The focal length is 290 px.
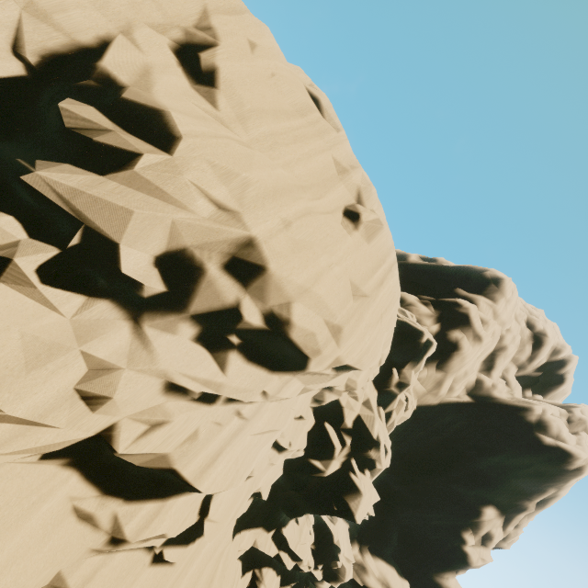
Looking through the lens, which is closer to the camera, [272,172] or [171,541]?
[272,172]

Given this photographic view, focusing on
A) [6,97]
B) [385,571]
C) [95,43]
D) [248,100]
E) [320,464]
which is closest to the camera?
[6,97]

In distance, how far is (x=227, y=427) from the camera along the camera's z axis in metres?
6.91

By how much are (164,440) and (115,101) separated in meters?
6.41

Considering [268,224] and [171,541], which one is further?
[171,541]

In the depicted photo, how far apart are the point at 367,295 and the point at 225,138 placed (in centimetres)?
541

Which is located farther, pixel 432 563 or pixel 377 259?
pixel 432 563

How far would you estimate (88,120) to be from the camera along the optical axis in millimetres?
4895

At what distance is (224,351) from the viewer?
6492 mm

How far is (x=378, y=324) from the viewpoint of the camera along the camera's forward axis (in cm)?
916

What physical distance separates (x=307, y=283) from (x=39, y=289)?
477cm

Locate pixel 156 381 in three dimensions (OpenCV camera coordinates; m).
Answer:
(-2.63, 1.68, 5.64)

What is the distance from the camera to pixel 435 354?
71.3 ft

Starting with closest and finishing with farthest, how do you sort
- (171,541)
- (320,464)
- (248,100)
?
(248,100) < (171,541) < (320,464)

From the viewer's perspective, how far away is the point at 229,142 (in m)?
6.14

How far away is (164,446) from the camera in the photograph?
233 inches

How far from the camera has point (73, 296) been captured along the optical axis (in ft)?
17.2

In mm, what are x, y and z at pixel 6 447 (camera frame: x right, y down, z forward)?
(-4318, 2315, 4422)

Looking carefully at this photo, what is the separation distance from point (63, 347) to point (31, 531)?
344cm

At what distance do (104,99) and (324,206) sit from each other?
5622 millimetres

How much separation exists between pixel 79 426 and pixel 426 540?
34.1m

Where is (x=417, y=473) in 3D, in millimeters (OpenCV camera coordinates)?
(10954, 15923, 26062)

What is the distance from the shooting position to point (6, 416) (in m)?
4.42
